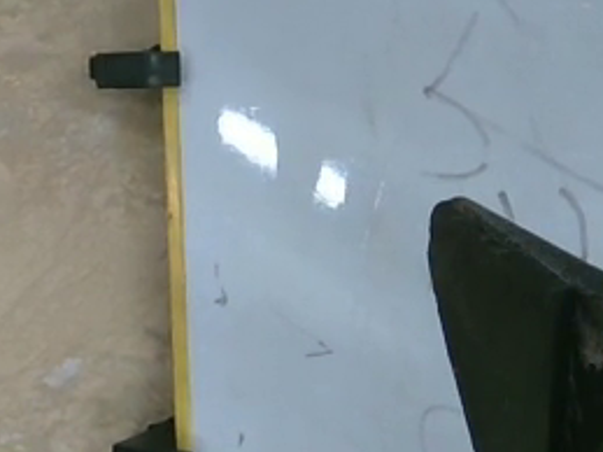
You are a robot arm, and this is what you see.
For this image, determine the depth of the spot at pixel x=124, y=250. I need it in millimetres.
360 millimetres.
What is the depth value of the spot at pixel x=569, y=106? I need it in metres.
0.315 metres.
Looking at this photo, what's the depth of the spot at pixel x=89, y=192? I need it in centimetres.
35.1 centimetres.
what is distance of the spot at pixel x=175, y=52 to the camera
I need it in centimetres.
32.1 centimetres.
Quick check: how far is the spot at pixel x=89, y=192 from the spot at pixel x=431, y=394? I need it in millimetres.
146 millimetres.
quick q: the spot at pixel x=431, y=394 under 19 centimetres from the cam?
No.
